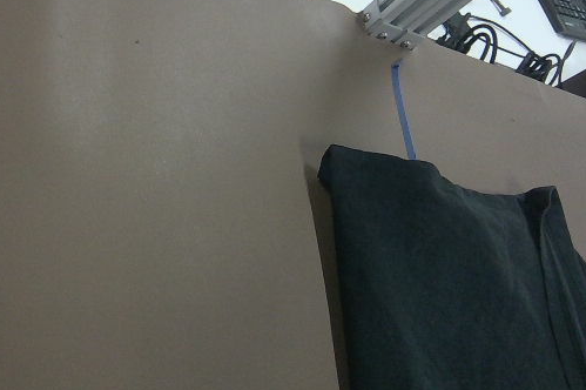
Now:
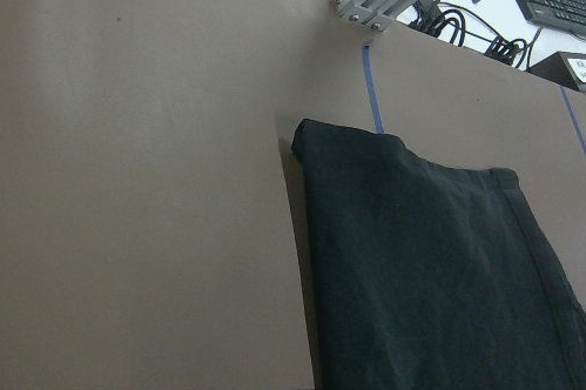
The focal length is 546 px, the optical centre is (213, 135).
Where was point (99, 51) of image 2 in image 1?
[116, 76]
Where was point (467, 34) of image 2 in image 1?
[499, 50]
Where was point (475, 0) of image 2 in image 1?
[502, 13]
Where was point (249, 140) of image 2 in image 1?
[274, 168]
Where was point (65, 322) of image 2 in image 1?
[79, 374]
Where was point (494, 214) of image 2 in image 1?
[534, 244]
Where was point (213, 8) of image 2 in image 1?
[235, 28]
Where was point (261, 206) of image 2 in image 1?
[287, 240]
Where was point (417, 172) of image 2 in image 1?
[453, 201]
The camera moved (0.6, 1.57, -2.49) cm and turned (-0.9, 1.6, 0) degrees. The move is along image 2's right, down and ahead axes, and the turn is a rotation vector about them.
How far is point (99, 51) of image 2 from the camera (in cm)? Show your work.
Match in image 1: (116, 76)
Lens distortion: small
Corrected for the turn = (116, 76) rotated by (0.9, -1.6, 0) degrees = (100, 67)
Shift in y = 67 − 51 = 16 px
Pixels from centre = 67 − 135 = -68 px
Depth = (focal length × move down − pixels from centre × move ahead) ÷ shift = (546 × 1.57 − (-68) × (-2.49)) ÷ 16 = (857.22 − 169.32) ÷ 16 = 687.9 ÷ 16 = 43.0 cm
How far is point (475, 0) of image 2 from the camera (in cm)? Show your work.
Match in image 1: (502, 13)
Lens distortion: small
Corrected for the turn = (502, 13) rotated by (0.9, -1.6, 0) degrees = (484, 6)
Shift in x = 484 − 475 = 9 px, too small to triangulate
Depth ≈ 102.0 cm
